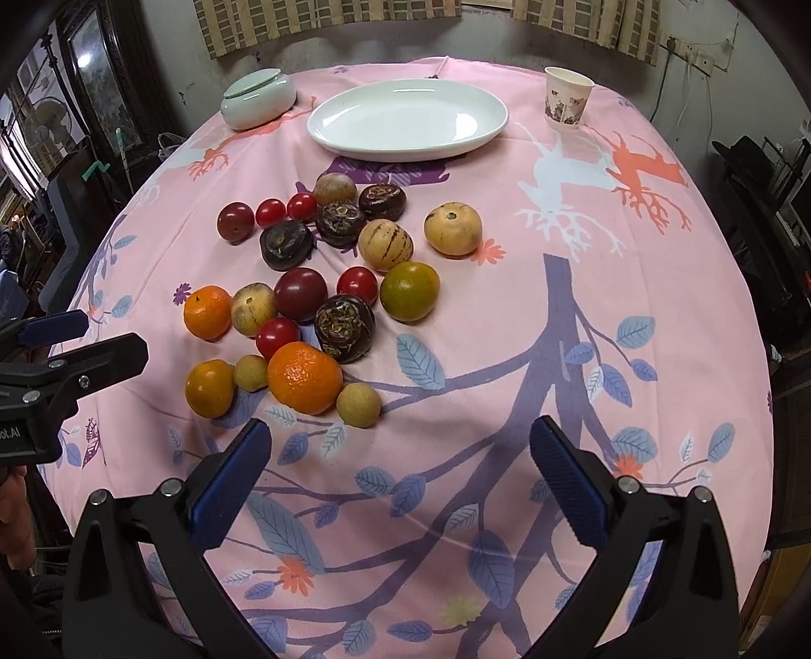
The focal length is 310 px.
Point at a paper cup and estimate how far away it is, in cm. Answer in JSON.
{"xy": [567, 87], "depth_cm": 27.1}
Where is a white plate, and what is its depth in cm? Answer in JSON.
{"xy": [420, 117], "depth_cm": 35.1}
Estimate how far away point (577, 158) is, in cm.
29.3
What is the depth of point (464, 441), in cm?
18.0
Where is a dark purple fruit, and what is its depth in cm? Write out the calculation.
Location: (344, 319)
Edges: (333, 296), (358, 358)
Apparent size = √((358 - 333)² + (358 - 296)²) = 67 px
Real size ≈ 4.3 cm
Distance from the camera = focal length · real size / apparent size = 310 · 4.3 / 67 = 19.9 cm
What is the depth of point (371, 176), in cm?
30.0
